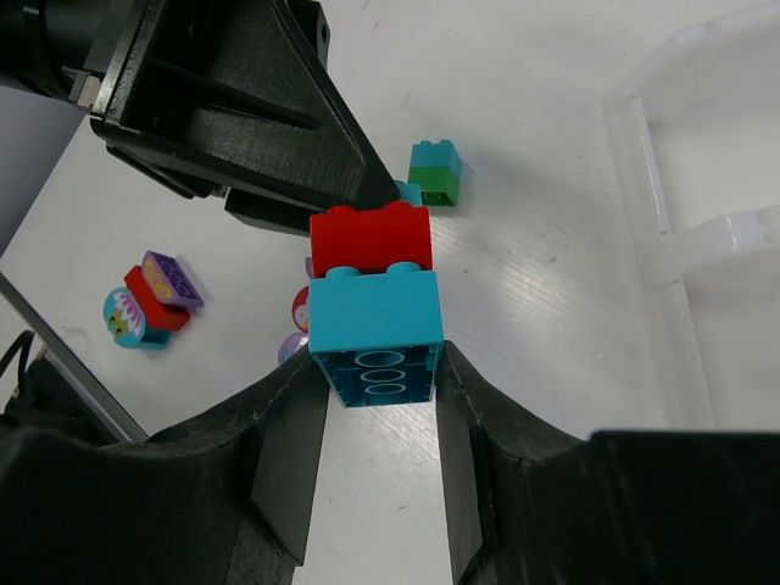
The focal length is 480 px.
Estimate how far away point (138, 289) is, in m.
0.43
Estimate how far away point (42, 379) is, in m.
0.49
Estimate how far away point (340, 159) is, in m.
0.14
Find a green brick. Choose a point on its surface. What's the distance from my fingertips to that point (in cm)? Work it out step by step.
Where the fingertips would meet: at (382, 349), depth: about 14.9 cm
Green brick: at (440, 185), depth: about 34.8 cm
Forward = object depth - fingertip depth = 34.8 - 14.9 = 19.9 cm
Right of the fingertips: about 3.5 cm
Down from the fingertips: about -9.5 cm
Distance = sqrt(forward^2 + right^2 + down^2) = sqrt(19.9^2 + 3.5^2 + (-9.5)^2) = 22.3 cm
